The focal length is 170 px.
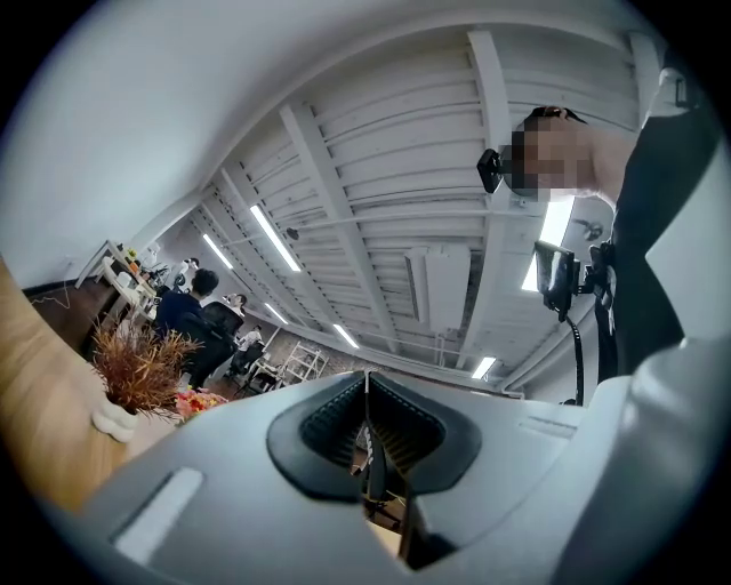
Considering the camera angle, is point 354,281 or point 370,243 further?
point 354,281

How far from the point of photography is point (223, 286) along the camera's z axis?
521.1cm

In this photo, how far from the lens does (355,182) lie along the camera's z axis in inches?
72.17

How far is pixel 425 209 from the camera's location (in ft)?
5.783

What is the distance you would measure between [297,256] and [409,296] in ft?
7.983

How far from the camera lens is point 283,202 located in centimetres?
248.5

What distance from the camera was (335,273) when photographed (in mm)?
3414

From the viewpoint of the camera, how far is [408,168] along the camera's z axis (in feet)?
4.946

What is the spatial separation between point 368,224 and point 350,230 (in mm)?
266

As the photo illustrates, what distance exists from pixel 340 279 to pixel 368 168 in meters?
2.205

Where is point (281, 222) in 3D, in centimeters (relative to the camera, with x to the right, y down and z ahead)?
(-153.3, -124.2, 285.9)

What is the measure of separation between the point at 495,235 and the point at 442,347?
98.05 inches

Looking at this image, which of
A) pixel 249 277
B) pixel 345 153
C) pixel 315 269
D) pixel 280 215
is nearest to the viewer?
pixel 345 153

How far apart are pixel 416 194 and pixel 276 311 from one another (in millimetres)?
5894

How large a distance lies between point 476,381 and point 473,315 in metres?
2.778

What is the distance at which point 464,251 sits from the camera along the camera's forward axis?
1691mm

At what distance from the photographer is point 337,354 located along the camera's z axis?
5.466 m

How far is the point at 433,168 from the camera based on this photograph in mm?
1408

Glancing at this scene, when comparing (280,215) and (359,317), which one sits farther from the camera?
(359,317)

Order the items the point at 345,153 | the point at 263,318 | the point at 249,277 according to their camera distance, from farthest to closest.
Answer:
1. the point at 263,318
2. the point at 249,277
3. the point at 345,153

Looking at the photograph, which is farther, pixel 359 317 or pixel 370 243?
pixel 359 317

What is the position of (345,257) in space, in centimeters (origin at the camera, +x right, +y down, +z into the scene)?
(-34.3, -55.9, 293.2)

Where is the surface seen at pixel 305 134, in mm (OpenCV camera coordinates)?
(-597, -1559, 1321)
